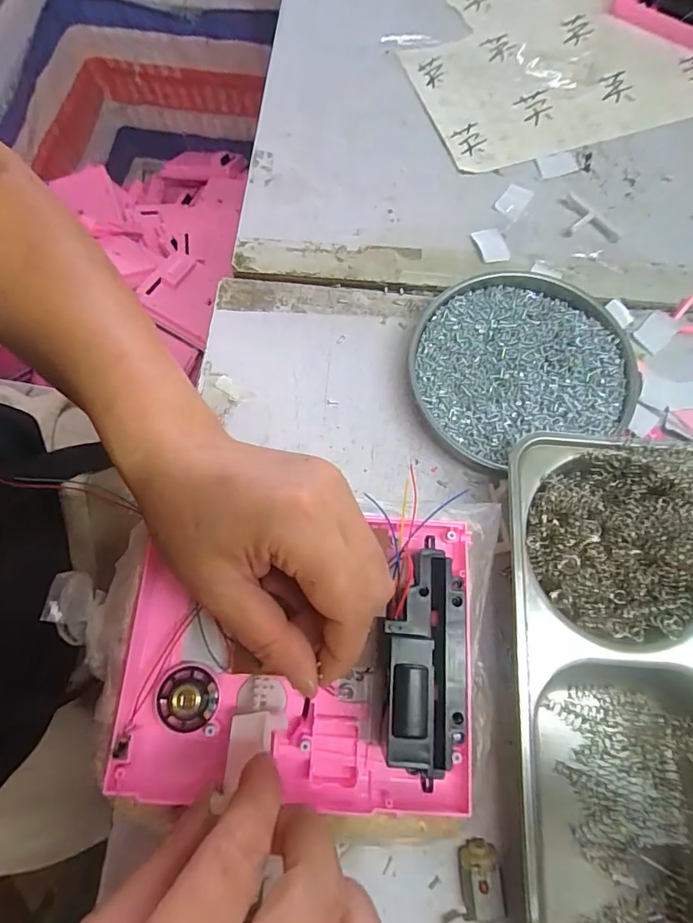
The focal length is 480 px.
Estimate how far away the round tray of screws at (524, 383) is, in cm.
31.0
